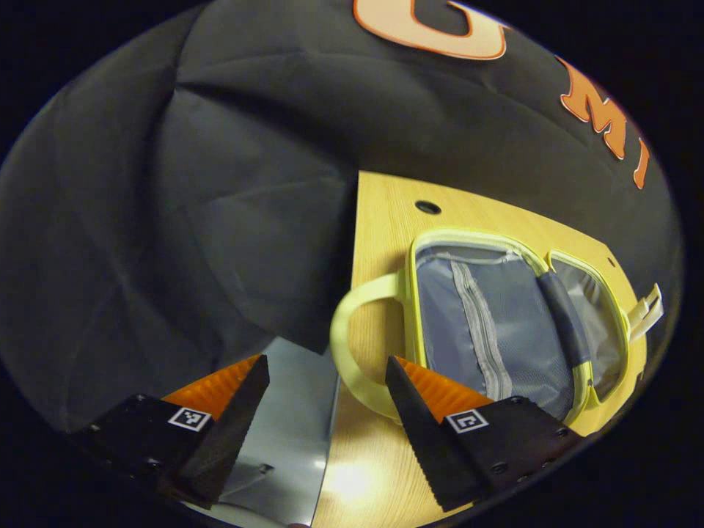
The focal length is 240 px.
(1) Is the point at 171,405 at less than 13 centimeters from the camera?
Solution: Yes.
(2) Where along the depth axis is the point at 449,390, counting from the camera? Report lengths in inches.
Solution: Approximately 3.9 inches.
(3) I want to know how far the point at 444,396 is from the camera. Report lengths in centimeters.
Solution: Approximately 9.4 centimeters.
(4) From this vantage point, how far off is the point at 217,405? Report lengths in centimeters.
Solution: Approximately 7.2 centimeters.
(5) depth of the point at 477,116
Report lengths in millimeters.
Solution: Approximately 346 millimeters.
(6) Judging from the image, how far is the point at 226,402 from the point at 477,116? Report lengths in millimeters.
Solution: Approximately 598 millimeters.
